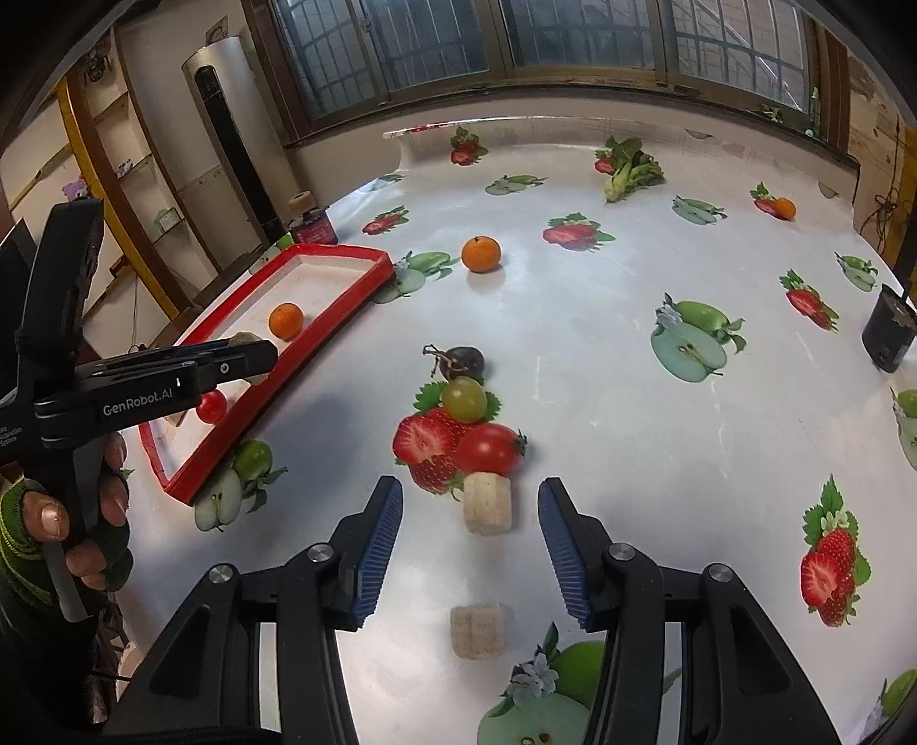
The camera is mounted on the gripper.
(1) After mirroring the image top-to-bottom, which would appear higher, the small pale block at (475, 627) or the small red fruit at (422, 438)?
Solution: the small pale block
(2) If y increases upward from the bottom of the image, is the y of the small red fruit at (422, 438) minus the y of the small pale block at (475, 627) positive or negative?
Solution: positive
(3) Of the statements the small red fruit at (422, 438) is nearer or the small pale block at (475, 627) is nearer, regarding closeness to the lens, which one is an error?
Solution: the small red fruit is nearer
(4) Using a depth slice that isolates whichever of the small red fruit at (422, 438) and the small pale block at (475, 627) is nearer, would the slice exclude the small pale block at (475, 627)?
Solution: no
